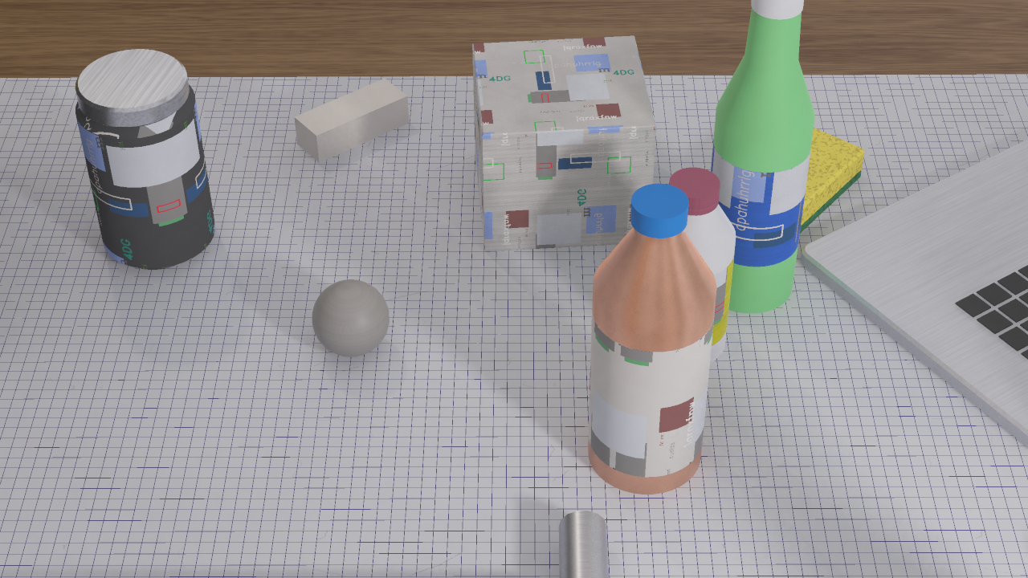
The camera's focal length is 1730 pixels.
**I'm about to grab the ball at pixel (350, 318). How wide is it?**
Side to side, the width of the ball at pixel (350, 318) is about 4.8 cm.

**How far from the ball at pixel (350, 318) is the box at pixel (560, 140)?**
The real-world distance between the box at pixel (560, 140) and the ball at pixel (350, 318) is approximately 18.0 cm.

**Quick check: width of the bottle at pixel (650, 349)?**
The estimated width of the bottle at pixel (650, 349) is 6.6 cm.

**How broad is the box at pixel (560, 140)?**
The width of the box at pixel (560, 140) is 11.6 cm.

